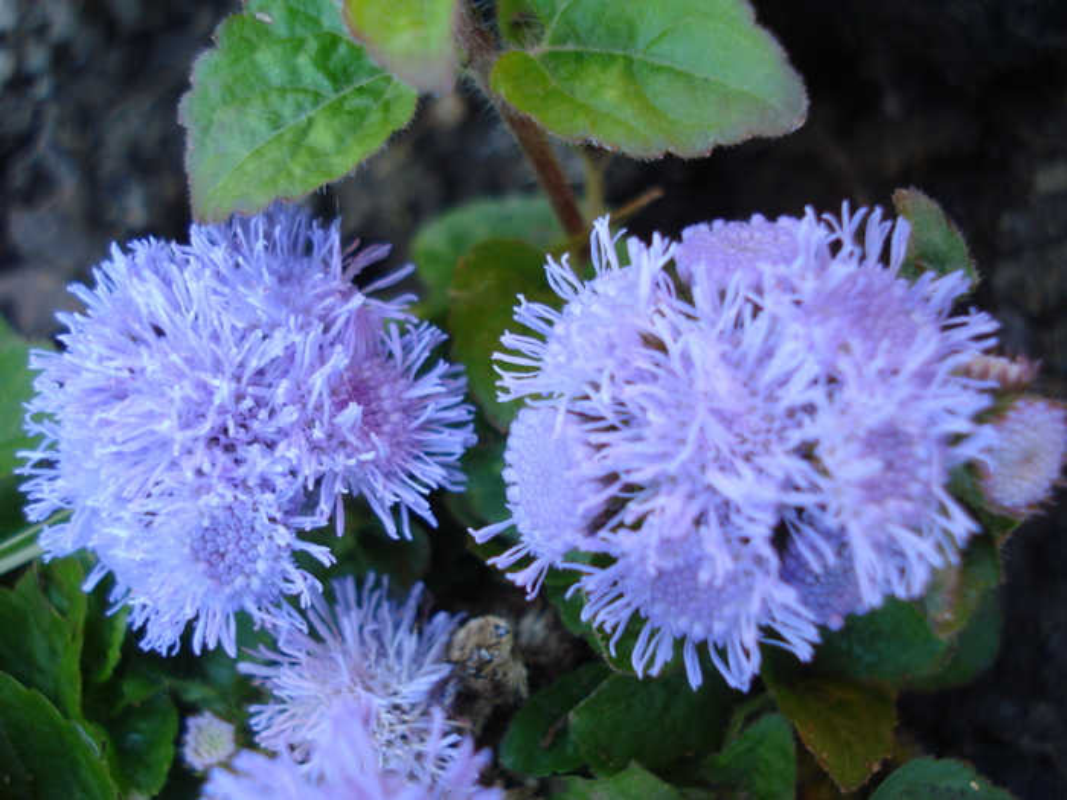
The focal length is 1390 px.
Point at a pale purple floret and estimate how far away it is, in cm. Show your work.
Location: (750, 433)
Edges: (503, 561), (983, 314)
Apparent span = √((983 − 503)² + (561 − 314)²) = 540 px
True span ≈ 2.8 cm
Depth = focal length × true span ÷ apparent span = 1390 × 2.8 ÷ 540 = 7.2 cm
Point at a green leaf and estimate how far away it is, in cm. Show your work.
Location: (493, 311)
Edges: (490, 421), (505, 240)
Apparent span = √((505 − 490)² + (421 − 240)²) = 182 px
True span ≈ 1.3 cm
Depth = focal length × true span ÷ apparent span = 1390 × 1.3 ÷ 182 = 9.9 cm
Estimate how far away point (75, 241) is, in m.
0.114
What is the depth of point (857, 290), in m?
0.073
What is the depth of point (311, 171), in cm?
8.4
